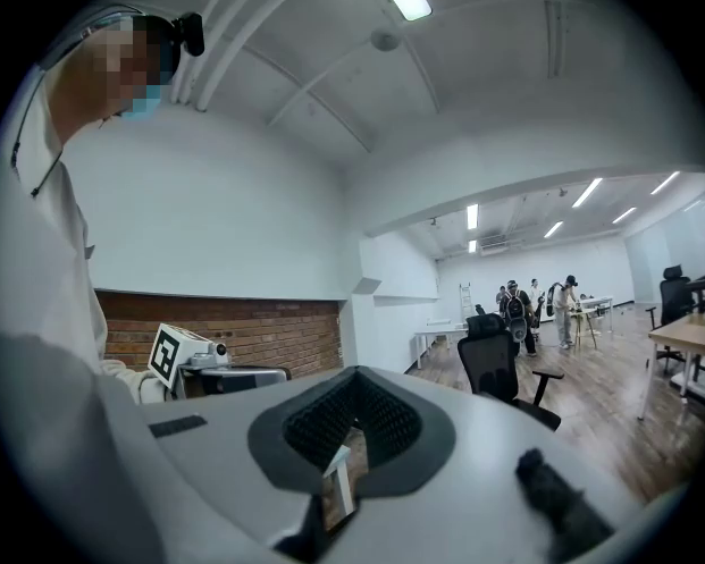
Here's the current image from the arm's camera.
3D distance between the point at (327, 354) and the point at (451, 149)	2.44 m
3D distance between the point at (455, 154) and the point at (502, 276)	6.00 m
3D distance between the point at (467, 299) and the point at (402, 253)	4.25 m
